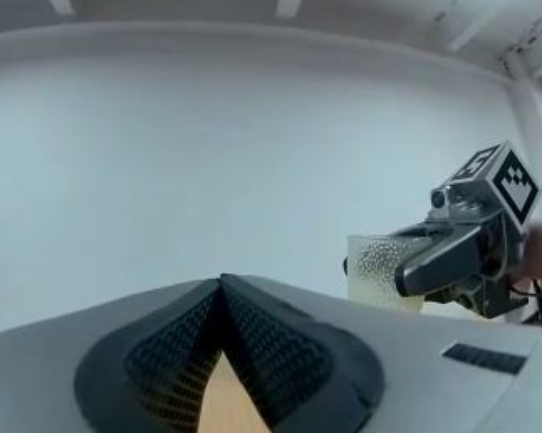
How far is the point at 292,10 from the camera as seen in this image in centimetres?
110.1

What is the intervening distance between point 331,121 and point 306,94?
0.673 feet

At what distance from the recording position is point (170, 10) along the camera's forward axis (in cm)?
102.8

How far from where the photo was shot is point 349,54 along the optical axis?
1.376 m

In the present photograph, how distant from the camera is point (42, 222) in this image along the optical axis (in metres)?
0.971

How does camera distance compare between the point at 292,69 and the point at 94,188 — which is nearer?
the point at 94,188

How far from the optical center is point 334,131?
1314mm

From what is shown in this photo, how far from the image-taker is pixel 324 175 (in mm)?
1287

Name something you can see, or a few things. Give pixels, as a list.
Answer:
- cup (375, 264)

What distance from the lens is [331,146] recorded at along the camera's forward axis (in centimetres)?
130.4

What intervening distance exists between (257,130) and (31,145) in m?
1.265

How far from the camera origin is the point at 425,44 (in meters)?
1.408

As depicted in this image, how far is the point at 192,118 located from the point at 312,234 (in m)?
0.837

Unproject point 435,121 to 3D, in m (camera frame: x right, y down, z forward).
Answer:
(1.099, -0.550, 1.473)

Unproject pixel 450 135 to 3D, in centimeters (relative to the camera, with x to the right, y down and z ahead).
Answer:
(121.2, -46.3, 149.3)

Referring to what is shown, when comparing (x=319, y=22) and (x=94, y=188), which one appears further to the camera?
(x=319, y=22)

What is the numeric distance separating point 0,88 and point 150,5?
3.736 feet
